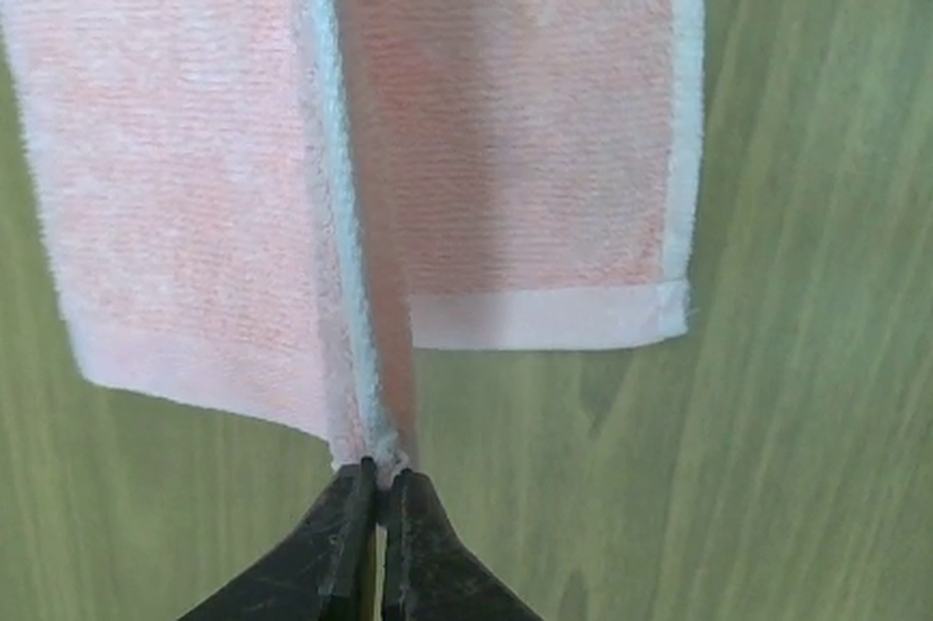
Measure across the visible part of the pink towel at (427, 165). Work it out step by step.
Actual size ≈ 17.6 cm
Opposite edges: (33, 165), (697, 165)
Apparent size = 697 - 33 = 664 px
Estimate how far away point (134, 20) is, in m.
0.20
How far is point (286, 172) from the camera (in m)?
0.20
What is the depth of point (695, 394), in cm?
21.9
